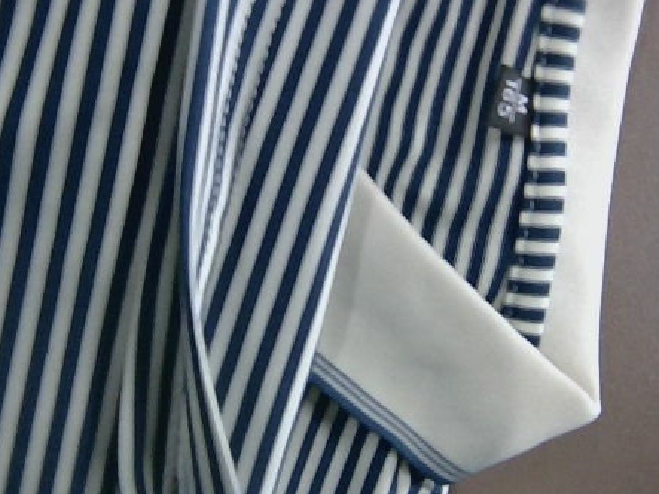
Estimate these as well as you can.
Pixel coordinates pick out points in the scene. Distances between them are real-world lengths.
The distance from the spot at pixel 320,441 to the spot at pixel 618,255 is 9.4 cm.
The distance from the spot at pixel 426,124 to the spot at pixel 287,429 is 7.5 cm.
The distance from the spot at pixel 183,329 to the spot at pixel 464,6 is 9.6 cm.
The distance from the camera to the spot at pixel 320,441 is 15.7 cm.
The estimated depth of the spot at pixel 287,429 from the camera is 14.6 cm.
